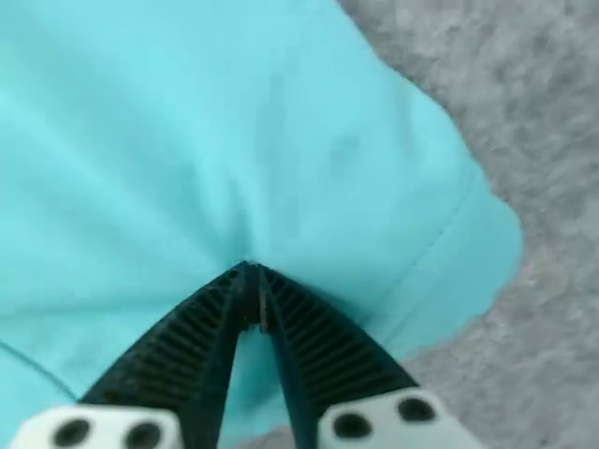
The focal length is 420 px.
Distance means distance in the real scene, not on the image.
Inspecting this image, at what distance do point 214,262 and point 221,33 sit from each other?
0.060 metres

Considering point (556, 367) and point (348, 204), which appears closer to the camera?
point (348, 204)

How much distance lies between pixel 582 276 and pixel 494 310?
30mm

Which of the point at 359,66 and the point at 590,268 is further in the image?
the point at 590,268

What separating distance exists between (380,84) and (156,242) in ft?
0.238

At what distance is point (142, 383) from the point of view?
0.277 ft

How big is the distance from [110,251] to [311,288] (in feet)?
0.187

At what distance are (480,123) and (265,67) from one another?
0.195 ft

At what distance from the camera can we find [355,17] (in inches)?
4.02

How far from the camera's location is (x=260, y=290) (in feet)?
0.390

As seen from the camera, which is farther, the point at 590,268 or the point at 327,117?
the point at 590,268

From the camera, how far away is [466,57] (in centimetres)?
10.8

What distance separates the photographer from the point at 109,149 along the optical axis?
108mm

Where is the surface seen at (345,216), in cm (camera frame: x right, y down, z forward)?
(1.4, -0.1, 11.8)

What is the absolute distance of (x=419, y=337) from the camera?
13.4cm

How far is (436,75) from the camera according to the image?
0.359ft

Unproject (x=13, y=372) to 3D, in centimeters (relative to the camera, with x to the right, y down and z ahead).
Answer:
(-8.6, 4.7, 13.0)

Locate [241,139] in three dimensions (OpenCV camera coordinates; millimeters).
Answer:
(-13, -20, 109)

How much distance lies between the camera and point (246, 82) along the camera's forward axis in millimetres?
104

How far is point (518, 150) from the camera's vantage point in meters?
0.119

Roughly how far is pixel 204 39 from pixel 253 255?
0.189 feet
